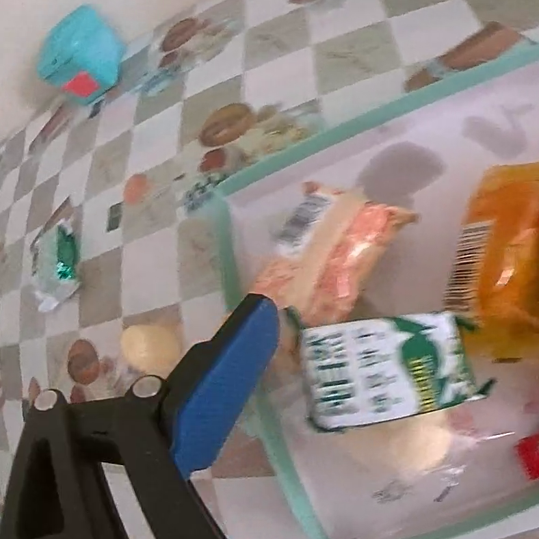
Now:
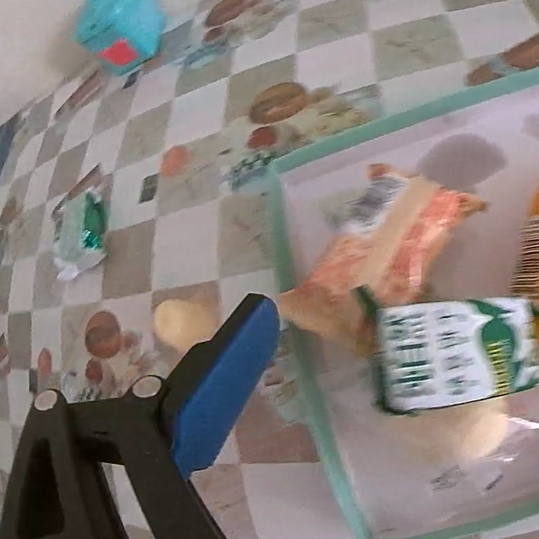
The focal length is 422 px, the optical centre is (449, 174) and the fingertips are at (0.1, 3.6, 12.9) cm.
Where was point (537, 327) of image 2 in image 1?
[463, 341]
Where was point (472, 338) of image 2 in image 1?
[392, 356]
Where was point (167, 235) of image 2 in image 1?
[133, 262]
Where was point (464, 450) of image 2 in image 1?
[403, 464]
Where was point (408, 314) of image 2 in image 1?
[328, 335]
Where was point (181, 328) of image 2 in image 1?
[147, 351]
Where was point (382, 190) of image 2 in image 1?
[309, 209]
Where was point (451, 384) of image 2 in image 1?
[373, 402]
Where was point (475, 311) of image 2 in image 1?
[394, 329]
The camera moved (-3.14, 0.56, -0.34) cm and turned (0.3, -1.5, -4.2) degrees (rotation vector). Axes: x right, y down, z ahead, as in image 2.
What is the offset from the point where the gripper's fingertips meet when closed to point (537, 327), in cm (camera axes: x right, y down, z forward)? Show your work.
Match in image 1: (463, 341)
Lens distortion: large, but it mostly cancels out here
Corrected for the turn = (463, 341) rotated by (-0.3, 1.5, 4.2) degrees = (462, 345)
Parallax in x = 462 - 537 = -75 px
Pixels from centre = 462 - 449 = 13 px
Depth = (focal length * move right - pixels from centre * move ahead) / parallax = (422 * (-3.14) - 13 * (-0.34)) / (-75) = (-1325.08 - (-4.42)) / (-75) = -1320.66 / (-75) = 17.6 cm
Right of the camera ≈ 3.9 cm
Down from the camera ≈ 6.8 cm
Offset = (right, down, depth) - fingertips = (3.9, 6.8, 17.6) - (0.1, 3.6, 12.9) = (3.8, 3.2, 4.7) cm
Is that point where the fingertips would close? no
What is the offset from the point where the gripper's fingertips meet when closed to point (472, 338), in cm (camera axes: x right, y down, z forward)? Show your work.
Match in image 1: (392, 356)
Lens distortion: too large to triangulate
Depth by eye ≈ 15.4 cm
Right of the camera ≈ 0.9 cm
Down from the camera ≈ 6.3 cm
Offset = (right, down, depth) - fingertips = (0.9, 6.3, 15.4) - (0.1, 3.6, 12.9) = (0.8, 2.7, 2.5) cm
Is that point where the fingertips would close? no
